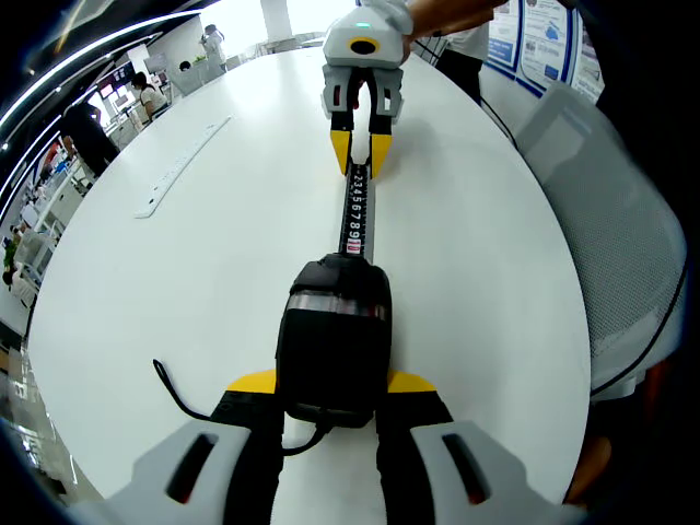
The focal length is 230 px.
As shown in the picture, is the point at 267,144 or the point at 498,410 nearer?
the point at 498,410

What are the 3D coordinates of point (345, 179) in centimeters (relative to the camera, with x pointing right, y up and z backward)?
(0.6, 9.4, -24.0)

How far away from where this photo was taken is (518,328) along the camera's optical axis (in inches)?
5.77

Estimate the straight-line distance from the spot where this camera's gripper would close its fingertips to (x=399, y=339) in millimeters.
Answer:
56

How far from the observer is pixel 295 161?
0.265m

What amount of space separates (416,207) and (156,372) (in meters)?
0.295

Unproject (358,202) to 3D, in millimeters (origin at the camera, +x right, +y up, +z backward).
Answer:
(17, 59, -207)

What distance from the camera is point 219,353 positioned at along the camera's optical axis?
15.4 cm

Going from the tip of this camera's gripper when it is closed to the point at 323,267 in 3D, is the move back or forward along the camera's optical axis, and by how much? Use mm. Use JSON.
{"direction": "back", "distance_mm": 21}

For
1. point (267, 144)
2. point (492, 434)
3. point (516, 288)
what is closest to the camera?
point (492, 434)

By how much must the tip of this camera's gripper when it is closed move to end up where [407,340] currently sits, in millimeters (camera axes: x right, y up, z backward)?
(45, 6, -38)

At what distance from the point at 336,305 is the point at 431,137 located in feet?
1.059

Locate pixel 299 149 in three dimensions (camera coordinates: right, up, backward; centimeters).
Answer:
(-5.5, 15.8, -28.0)

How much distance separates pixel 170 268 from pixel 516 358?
0.338 m

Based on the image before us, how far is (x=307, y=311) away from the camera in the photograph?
7.9 centimetres

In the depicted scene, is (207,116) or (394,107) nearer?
(394,107)

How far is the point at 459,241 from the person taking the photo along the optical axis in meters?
0.192

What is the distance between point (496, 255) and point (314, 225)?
17.5cm

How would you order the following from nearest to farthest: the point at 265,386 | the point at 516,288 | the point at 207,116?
the point at 265,386 → the point at 516,288 → the point at 207,116

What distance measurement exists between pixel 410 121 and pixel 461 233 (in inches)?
9.36

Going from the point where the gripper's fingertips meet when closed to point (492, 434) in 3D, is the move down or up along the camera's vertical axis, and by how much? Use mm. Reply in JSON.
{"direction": "down", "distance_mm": 67}

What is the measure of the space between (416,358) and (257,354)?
0.114m

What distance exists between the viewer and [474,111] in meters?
0.361

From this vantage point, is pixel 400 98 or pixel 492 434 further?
pixel 400 98

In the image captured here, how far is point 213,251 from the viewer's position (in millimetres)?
204

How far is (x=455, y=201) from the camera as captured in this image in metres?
0.217

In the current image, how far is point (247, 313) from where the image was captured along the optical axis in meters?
0.170
